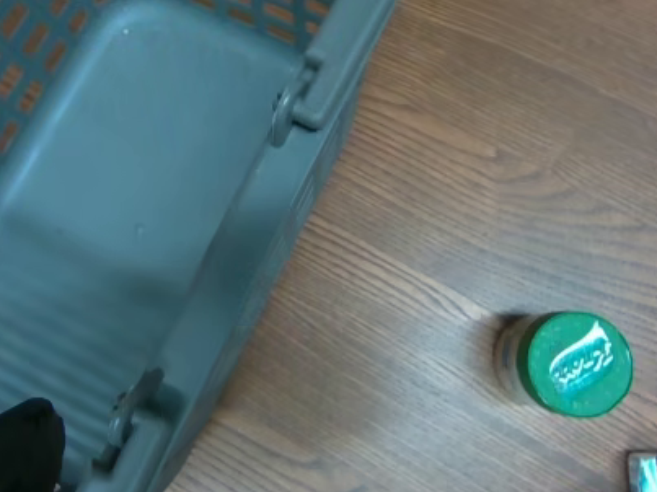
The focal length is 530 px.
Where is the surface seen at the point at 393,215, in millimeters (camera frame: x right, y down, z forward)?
(53, -24, 430)

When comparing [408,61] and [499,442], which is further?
[408,61]

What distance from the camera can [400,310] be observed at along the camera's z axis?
1.365 feet

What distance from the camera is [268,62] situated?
1.464 ft

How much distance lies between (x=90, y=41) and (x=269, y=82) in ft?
0.51

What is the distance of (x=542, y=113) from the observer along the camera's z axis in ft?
1.44

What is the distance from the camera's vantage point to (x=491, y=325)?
410 millimetres

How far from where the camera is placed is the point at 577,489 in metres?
0.39

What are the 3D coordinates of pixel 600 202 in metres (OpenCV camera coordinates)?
(0.222, -0.035, 0.422)

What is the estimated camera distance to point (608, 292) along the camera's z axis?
410 mm

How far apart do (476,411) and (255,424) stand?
169 millimetres

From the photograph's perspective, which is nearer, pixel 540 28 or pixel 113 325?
pixel 113 325

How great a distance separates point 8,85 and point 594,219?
46.4 cm

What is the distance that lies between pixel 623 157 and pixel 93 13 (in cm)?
45.5

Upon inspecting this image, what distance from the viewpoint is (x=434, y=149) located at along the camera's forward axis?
1.436 ft

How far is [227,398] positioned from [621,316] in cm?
31.4

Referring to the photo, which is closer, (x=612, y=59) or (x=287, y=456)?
(x=287, y=456)

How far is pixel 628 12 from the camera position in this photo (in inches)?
17.74

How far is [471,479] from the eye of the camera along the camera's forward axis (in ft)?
1.28

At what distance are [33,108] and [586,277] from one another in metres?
0.46

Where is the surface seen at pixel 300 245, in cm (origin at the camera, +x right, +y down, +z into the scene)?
(-2.2, -0.1, 42.9)
